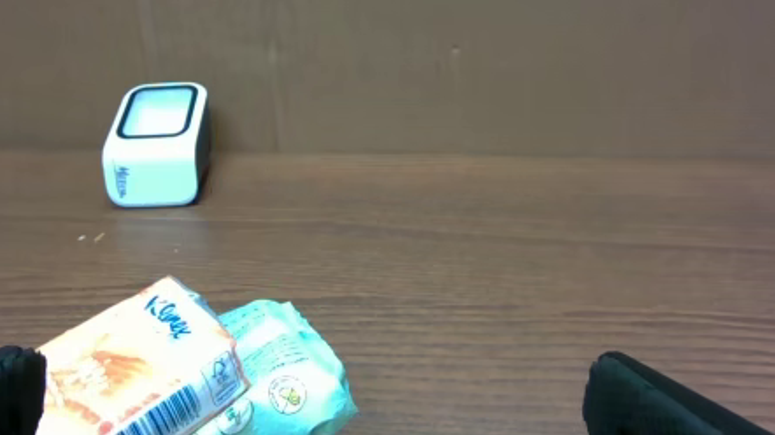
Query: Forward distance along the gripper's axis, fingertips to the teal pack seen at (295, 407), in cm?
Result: 6.6
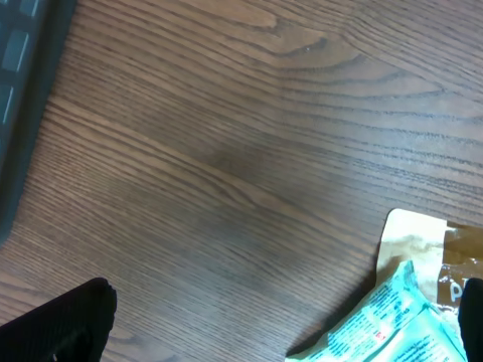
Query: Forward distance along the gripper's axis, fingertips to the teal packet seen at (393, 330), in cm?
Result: 8.5
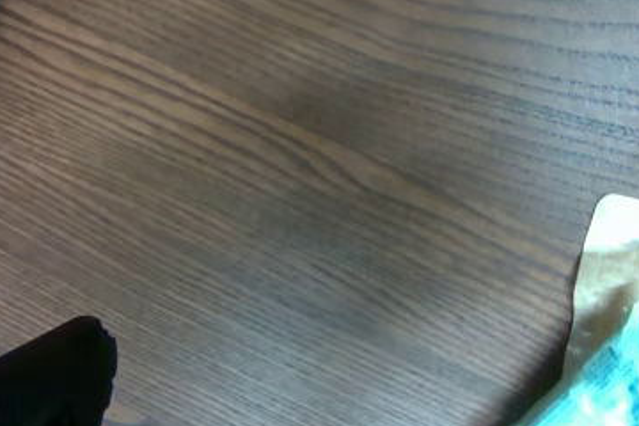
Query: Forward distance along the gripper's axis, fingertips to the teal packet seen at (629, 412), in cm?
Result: 9.0
